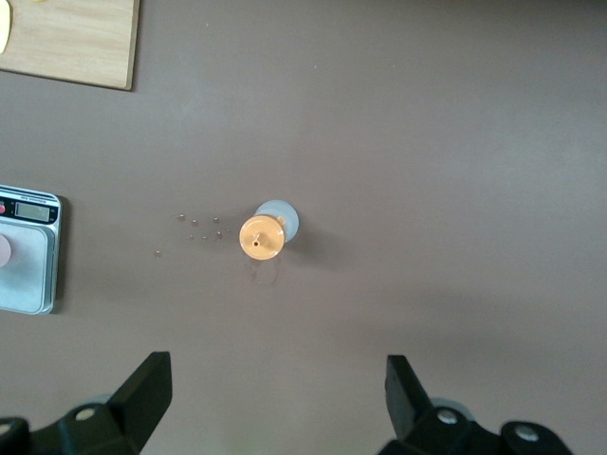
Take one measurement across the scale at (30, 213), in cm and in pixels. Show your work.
Physical size ≈ 20.2 cm
Edges: (30, 190), (30, 314)
Size in pixels = 314 - 190 = 124 px
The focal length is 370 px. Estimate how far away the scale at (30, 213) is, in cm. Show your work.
Depth = focal length · physical size / size in pixels = 370 · 20.2 / 124 = 60.3 cm
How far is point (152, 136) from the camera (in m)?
0.580
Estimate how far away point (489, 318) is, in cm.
59.8
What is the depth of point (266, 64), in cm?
55.7
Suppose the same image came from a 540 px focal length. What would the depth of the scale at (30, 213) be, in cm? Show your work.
Depth = focal length · physical size / size in pixels = 540 · 20.2 / 124 = 88.0 cm
